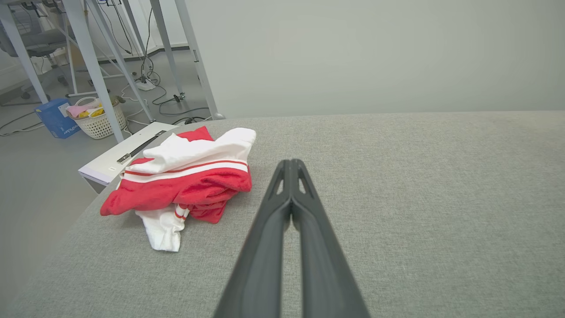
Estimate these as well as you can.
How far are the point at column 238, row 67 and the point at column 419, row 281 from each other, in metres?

0.640 metres

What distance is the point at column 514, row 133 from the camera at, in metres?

0.346 metres

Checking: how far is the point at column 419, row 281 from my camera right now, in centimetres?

19.2 centimetres

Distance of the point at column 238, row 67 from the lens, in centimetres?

64.5 centimetres

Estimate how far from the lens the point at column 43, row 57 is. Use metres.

1.836 metres

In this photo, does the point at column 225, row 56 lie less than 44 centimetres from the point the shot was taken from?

no

